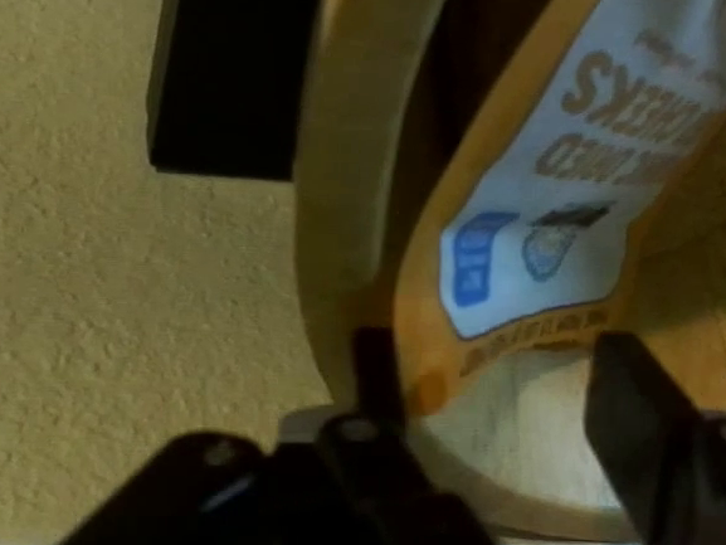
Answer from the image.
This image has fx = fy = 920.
Locate the bag and estimate the distance from the camera (centimetres). (Use null if it's out of view.)
Answer:
(559, 198), 19.0 centimeters
